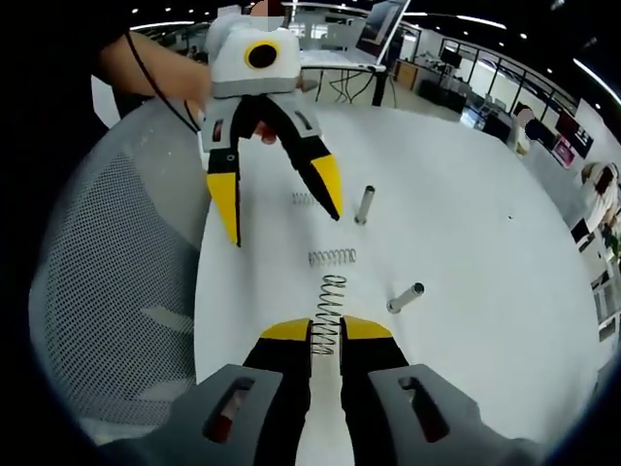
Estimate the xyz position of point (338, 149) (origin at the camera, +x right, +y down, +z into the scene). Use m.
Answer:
(0.036, -0.153, 0.376)

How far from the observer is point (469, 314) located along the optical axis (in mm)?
197

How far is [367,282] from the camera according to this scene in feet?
0.720

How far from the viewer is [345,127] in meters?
0.445

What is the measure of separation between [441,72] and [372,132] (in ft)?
16.552

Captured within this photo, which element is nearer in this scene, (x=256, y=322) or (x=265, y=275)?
(x=256, y=322)

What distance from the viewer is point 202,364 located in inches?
5.74

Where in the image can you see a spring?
(331, 312)

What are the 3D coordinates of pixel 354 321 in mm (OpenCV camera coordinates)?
(19, 50, 101)

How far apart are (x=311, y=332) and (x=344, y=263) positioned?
0.452 feet

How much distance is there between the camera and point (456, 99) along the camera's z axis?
3273 mm

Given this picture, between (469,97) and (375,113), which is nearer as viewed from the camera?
(375,113)

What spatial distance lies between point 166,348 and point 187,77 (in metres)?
0.302

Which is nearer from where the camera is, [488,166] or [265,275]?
[265,275]

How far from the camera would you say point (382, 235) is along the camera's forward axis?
261 mm

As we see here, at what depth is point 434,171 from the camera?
374 millimetres

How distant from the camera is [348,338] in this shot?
0.269ft

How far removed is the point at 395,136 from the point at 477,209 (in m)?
0.263
